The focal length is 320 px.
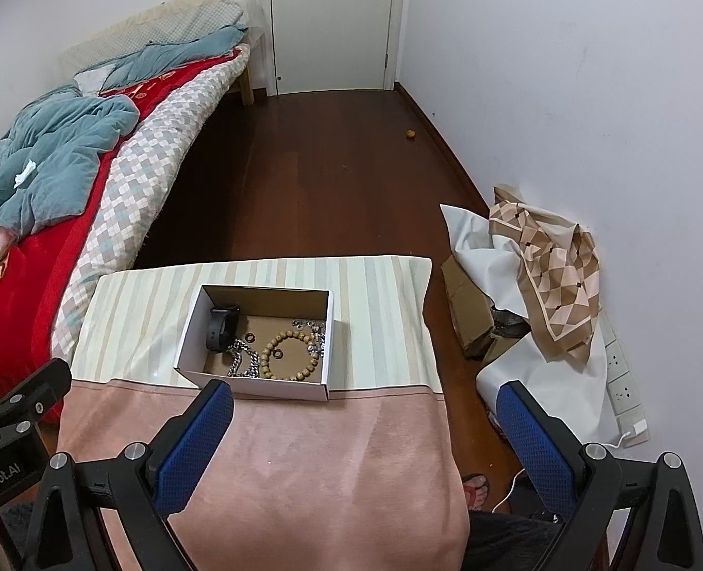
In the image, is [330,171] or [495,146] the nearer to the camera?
[495,146]

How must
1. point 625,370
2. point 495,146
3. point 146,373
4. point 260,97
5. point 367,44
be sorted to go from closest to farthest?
1. point 146,373
2. point 625,370
3. point 495,146
4. point 367,44
5. point 260,97

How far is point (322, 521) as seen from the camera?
0.286 meters

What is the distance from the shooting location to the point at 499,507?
61.0 centimetres

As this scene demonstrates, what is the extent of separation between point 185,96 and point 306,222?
717 mm

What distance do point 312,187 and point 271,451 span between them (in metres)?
1.156

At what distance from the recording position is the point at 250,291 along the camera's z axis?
0.393m

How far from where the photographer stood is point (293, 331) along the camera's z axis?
1.402 ft

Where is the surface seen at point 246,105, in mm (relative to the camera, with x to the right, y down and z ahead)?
(-747, -1255, 1881)

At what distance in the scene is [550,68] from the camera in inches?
23.66

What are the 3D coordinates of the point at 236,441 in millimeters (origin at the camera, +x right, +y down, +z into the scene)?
(-142, 189, 336)

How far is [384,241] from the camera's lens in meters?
1.139

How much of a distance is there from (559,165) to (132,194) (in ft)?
3.605

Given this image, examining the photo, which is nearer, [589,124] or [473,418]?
[589,124]

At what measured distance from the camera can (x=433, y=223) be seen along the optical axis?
3.959 feet

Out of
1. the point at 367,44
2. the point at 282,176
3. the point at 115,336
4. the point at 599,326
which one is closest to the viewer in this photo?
the point at 115,336

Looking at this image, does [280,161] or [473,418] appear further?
[280,161]

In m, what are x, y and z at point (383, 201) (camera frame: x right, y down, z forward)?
(0.128, -0.346, 1.269)

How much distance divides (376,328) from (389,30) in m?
2.184

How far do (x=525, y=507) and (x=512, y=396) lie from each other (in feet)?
2.778

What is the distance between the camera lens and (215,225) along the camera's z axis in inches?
46.05

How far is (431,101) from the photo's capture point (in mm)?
1511

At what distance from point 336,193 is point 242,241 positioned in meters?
0.439
